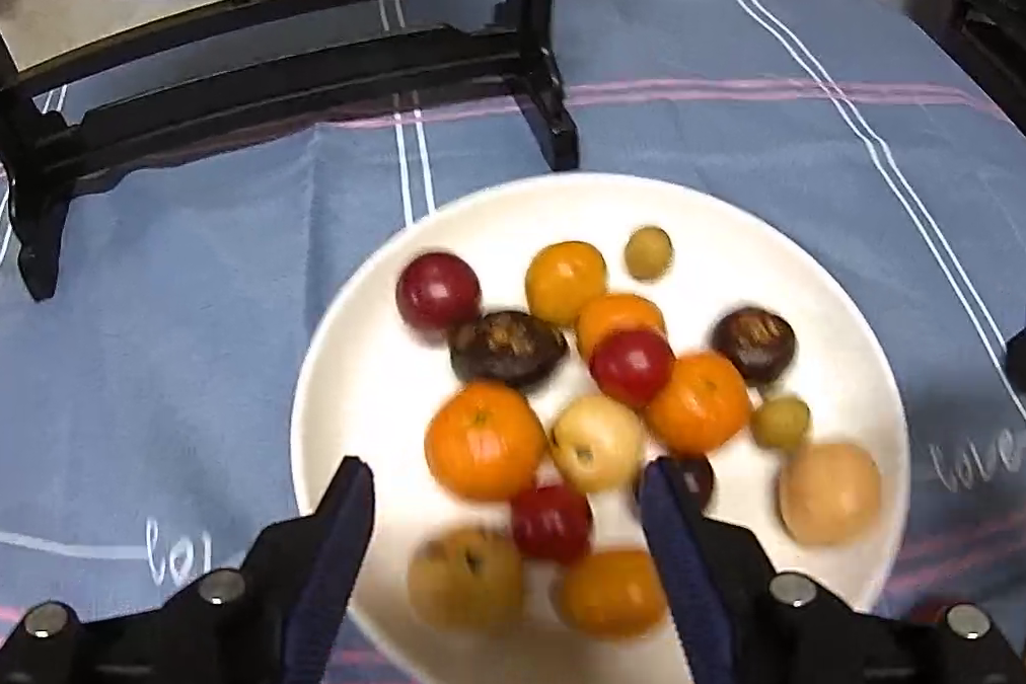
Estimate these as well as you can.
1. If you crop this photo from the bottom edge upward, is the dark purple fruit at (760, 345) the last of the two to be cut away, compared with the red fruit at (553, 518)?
Yes
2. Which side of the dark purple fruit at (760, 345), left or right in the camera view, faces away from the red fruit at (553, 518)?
Right
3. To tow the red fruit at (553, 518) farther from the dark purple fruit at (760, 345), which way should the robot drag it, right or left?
Left
